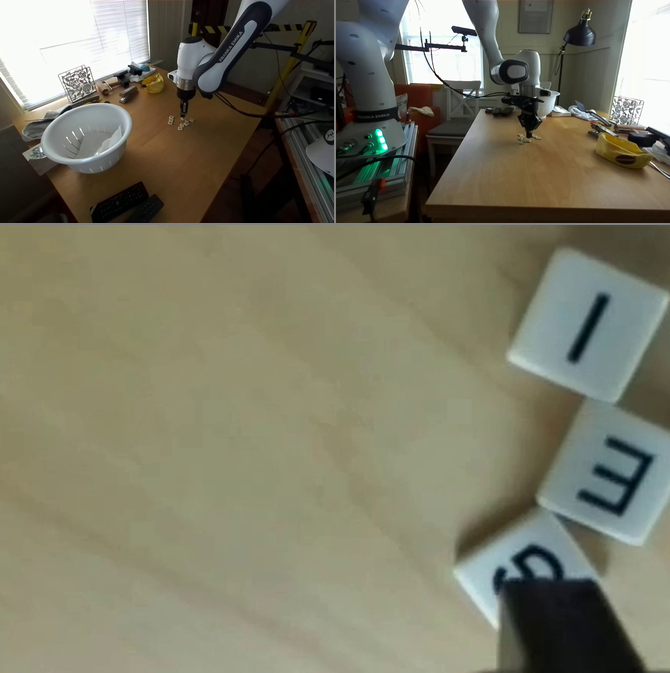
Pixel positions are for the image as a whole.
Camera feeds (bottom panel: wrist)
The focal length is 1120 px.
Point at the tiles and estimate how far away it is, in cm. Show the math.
Position in the image: (618, 474)
Endpoints: (562, 446), (668, 499)
Size in pixels = √((668 - 562)² + (499 - 446)²) = 119 px
Real size ≈ 1.9 cm
Depth = focal length · real size / size in pixels = 1120 · 1.9 / 119 = 17.9 cm
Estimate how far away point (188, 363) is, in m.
0.174
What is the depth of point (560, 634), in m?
0.149
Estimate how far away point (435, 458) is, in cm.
17.8
